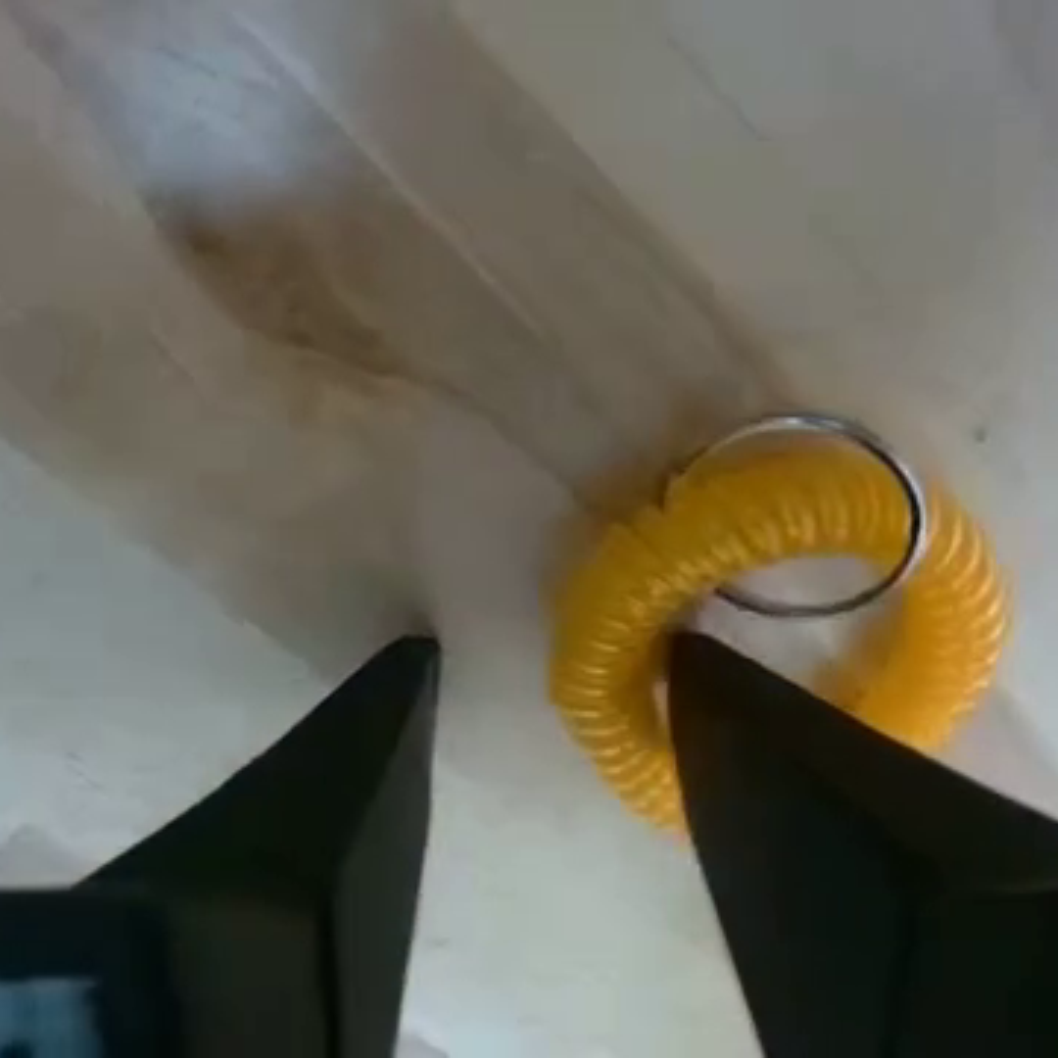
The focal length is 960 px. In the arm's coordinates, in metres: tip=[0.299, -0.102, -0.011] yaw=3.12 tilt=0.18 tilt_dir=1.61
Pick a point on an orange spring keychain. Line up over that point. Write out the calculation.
Orange spring keychain: pixel (774, 601)
Going straight down, the gripper lands at: (567, 688)
Error right in the image ≈ 0.023 m
Error up in the image ≈ 0.009 m
Image right, in the arm's axes = (cos(yaw), sin(yaw)) = (cos(3.12), sin(3.12)) = (-1.000, 0.022)
Image up, in the arm's axes = (-sin(yaw), cos(yaw)) = (-0.022, -1.000)
Move = error right * image right + error up * image up = 0.023 * (-1.000, 0.022) + 0.009 * (-0.022, -1.000) = (-0.023, -0.008) m
Goal = tip + move = (0.299, -0.102) + (-0.023, -0.008) = (0.276, -0.110) m
Length of the move = sqrt((-0.023)^2 + (-0.008)^2) = 0.024 m
Lined up already (within 0.02 m)? 0.024 >= 0.02, so no
